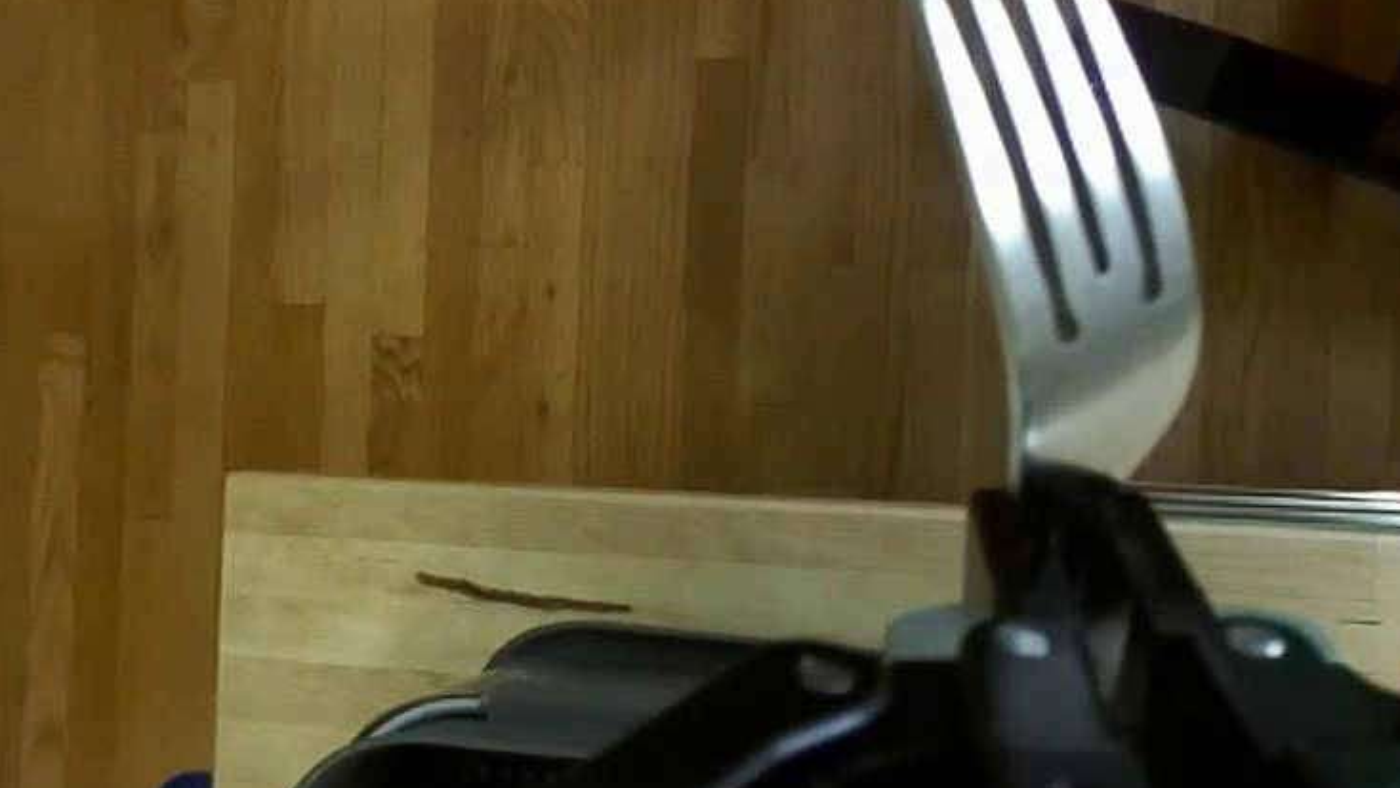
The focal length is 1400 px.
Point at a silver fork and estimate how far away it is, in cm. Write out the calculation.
Position in the image: (1118, 369)
Endpoints: (971, 201), (1171, 159)
Size in pixels = sqrt((1171 - 971)**2 + (201 - 159)**2) = 204 px
True size ~ 2.2 cm
Distance from the camera = focal length * true size / size in pixels = 1400 * 2.2 / 204 = 15.1 cm
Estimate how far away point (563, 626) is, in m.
0.45
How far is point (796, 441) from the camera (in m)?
1.41
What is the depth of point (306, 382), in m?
1.51
